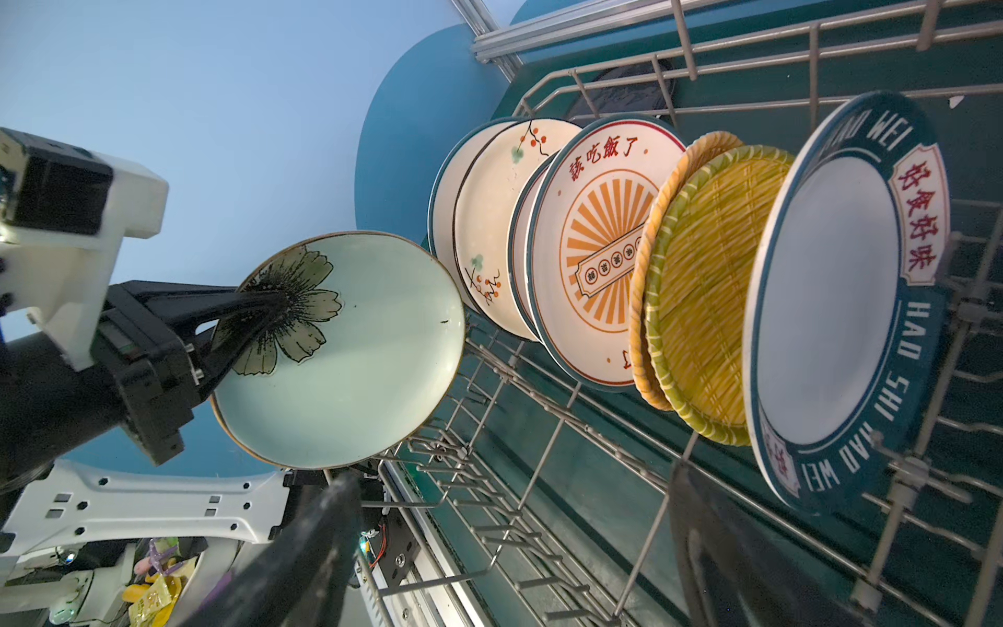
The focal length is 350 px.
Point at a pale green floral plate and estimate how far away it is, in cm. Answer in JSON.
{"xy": [374, 374], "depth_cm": 31.7}
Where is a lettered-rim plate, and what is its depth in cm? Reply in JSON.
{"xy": [836, 303], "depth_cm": 20.4}
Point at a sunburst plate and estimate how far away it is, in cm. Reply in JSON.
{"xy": [597, 255], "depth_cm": 27.8}
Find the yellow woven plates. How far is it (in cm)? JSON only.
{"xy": [706, 303], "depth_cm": 22.6}
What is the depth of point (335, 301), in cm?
28.0
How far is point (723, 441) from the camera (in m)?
0.219
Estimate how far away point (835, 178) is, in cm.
18.3
